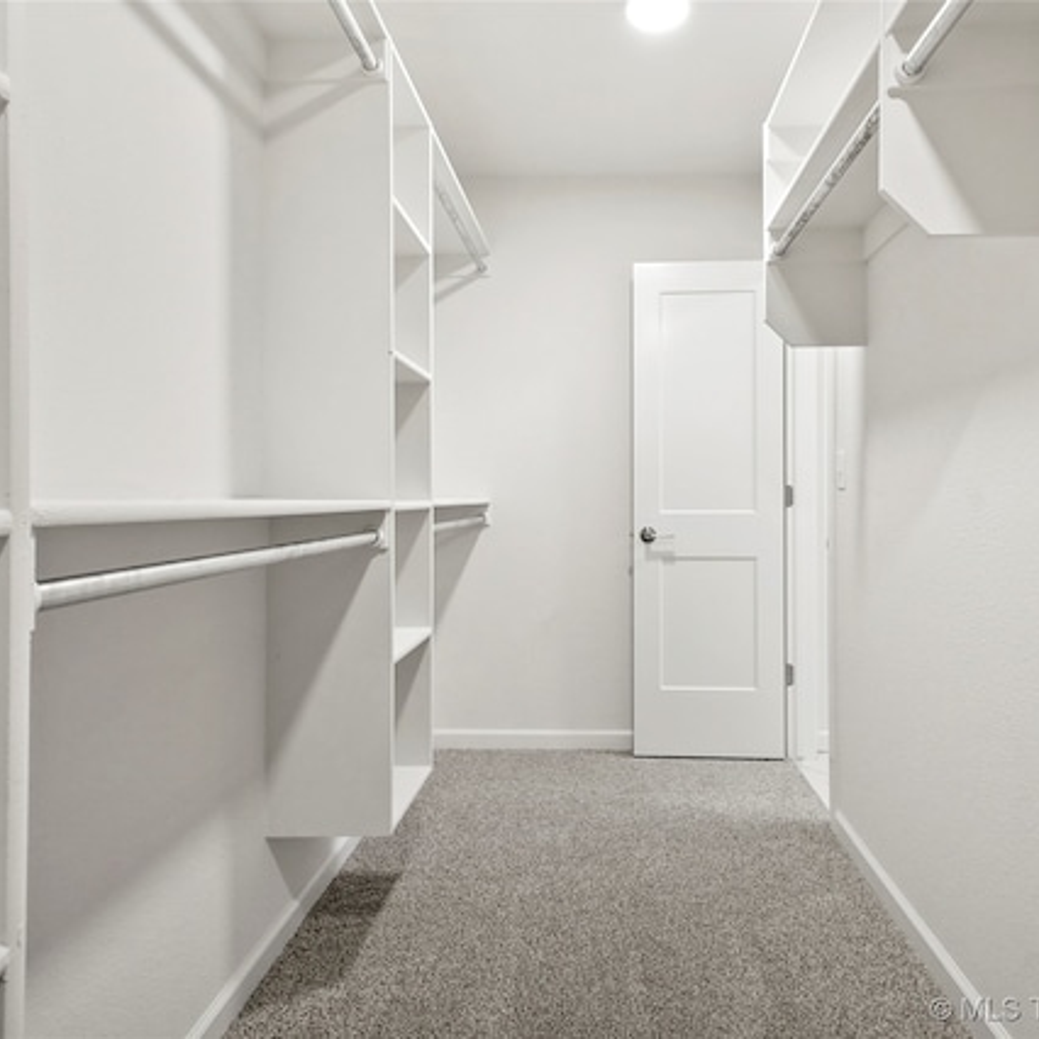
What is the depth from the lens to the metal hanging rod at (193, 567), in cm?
88.9
